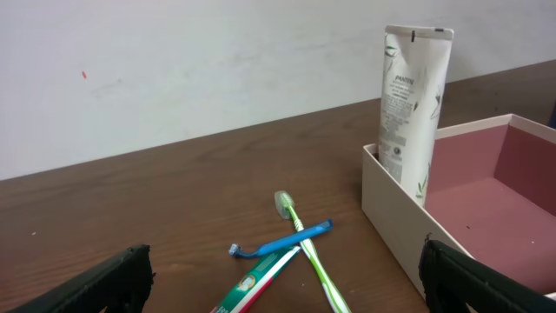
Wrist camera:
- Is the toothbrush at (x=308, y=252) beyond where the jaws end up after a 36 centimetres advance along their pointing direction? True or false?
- False
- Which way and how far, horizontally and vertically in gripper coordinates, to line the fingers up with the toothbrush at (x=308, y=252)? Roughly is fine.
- Right 3 centimetres and down 15 centimetres
